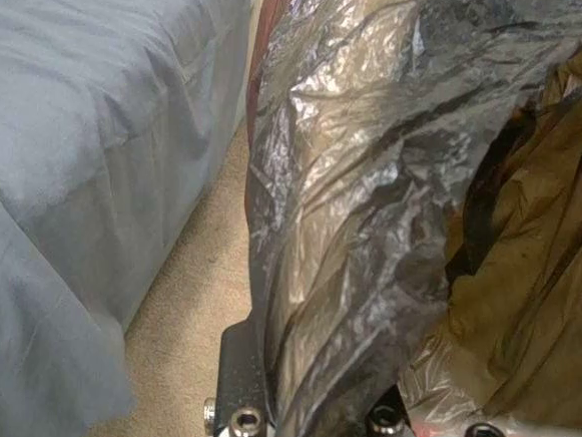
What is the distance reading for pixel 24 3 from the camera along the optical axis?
1.846 feet

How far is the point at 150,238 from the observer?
1.725 ft

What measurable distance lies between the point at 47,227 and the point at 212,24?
0.376m

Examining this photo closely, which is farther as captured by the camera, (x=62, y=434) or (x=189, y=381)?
(x=189, y=381)

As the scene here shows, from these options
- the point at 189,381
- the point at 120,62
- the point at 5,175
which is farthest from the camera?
the point at 189,381

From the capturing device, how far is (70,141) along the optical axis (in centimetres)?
40.3

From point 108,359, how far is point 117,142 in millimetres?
156

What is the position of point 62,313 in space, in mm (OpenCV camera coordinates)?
(-173, 54, 355)

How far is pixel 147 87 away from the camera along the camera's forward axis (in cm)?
50.9

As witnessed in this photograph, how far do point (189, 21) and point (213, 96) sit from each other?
0.294 ft

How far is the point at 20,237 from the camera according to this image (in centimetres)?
33.6

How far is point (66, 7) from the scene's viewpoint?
56.4 cm

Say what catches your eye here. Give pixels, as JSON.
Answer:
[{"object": "crumpled black bag", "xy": [375, 156]}]

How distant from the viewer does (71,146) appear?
0.403 meters

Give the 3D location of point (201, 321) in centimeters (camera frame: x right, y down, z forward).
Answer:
(-12.2, 10.5, 65.2)

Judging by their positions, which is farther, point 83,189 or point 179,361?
point 179,361

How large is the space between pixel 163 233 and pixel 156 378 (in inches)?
5.50

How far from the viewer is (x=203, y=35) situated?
0.643 metres
